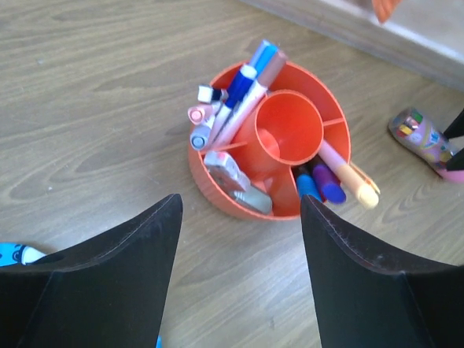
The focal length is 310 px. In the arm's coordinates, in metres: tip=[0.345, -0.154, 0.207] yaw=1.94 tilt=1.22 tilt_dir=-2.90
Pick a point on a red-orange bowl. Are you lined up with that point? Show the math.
Red-orange bowl: at (216, 194)
Where the gripper would land if it went straight down: (191, 237)
Offset right in the picture ≈ 0.010 m
Offset up in the picture ≈ 0.029 m
Picture right, in the arm's axes = (cos(yaw), sin(yaw)) = (cos(1.94), sin(1.94)) = (-0.361, 0.933)
Picture up, in the arm's axes = (-sin(yaw), cos(yaw)) = (-0.933, -0.361)
Move = offset right · picture right + offset up · picture up = 0.010 · (-0.361, 0.933) + 0.029 · (-0.933, -0.361) = (-0.031, -0.001) m
Goal = tip + move = (0.345, -0.154) + (-0.031, -0.001) = (0.314, -0.155) m
Distance to move = √((-0.031)² + (-0.001)²) = 0.031 m
Lined up (within 0.02 m)? 0.031 ≥ 0.02, so no
